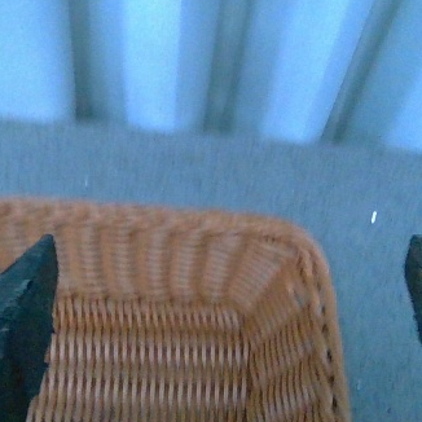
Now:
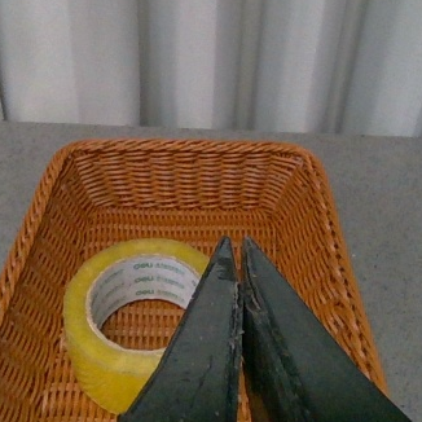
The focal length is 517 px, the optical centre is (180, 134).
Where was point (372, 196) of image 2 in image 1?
[390, 267]
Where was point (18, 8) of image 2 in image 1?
out of view
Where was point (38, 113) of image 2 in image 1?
out of view
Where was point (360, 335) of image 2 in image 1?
out of view
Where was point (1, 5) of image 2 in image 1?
out of view
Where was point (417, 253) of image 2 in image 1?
out of view
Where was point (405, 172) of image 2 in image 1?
out of view
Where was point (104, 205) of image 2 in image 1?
out of view
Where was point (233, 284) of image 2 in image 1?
on the gripper
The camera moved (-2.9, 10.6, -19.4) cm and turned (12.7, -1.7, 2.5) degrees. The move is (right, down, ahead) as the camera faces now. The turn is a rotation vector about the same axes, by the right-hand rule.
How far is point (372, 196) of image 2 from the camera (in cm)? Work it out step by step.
Same point in image 1: (390, 267)
Lens distortion: small
Corrected for the turn = (390, 267) rotated by (-12.7, 1.7, -2.5) degrees = (436, 391)
Shift in y = 391 - 196 = 195 px
Pixels from centre = 391 - 134 = 257 px
Depth = (focal length × move down - pixels from centre × move ahead) / shift = (517 × 10.6 - 257 × (-19.4)) / 195 = (5480.2 - (-4985.8)) / 195 = 10466 / 195 = 53.7 cm
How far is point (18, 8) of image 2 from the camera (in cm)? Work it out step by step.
Same point in image 1: out of view, so can't triangulate
Estimated depth ≈ 57.3 cm
